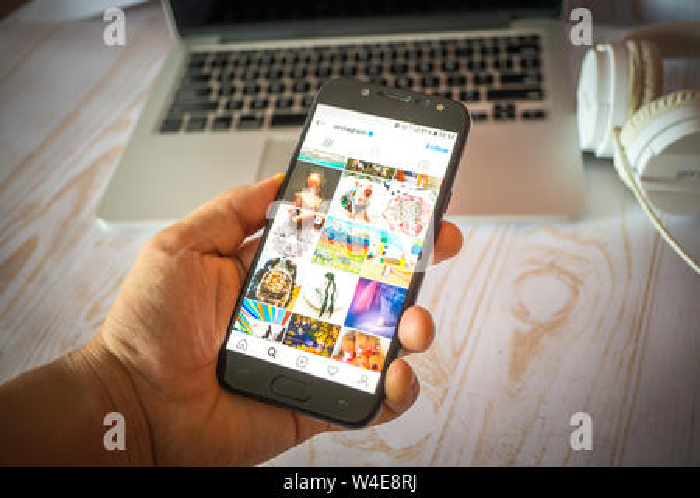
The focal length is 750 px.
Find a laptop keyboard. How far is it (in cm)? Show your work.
Pixel: (377, 63)
Edges: (175, 94), (542, 69)
Span in pixels = sqrt((542 - 175)^2 + (94 - 69)^2) = 368 px
Physical span ≈ 25.1 cm
Distance from the camera = focal length * physical span / span in pixels = 750 * 25.1 / 368 = 51.2 cm
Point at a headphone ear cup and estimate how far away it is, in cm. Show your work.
Pixel: (604, 95)
Edges: (596, 154), (612, 42)
Span in pixels = sqrt((612 - 596)^2 + (154 - 42)^2) = 113 px
Physical span ≈ 6.5 cm
Distance from the camera = focal length * physical span / span in pixels = 750 * 6.5 / 113 = 43.1 cm
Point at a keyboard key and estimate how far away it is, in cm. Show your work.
Pixel: (515, 94)
Edges: (487, 94), (542, 94)
Span in pixels = 542 - 487 = 55 px
Physical span ≈ 3.5 cm
Distance from the camera = focal length * physical span / span in pixels = 750 * 3.5 / 55 = 47.7 cm
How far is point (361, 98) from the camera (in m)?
0.420
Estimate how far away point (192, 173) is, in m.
0.476
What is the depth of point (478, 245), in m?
0.441
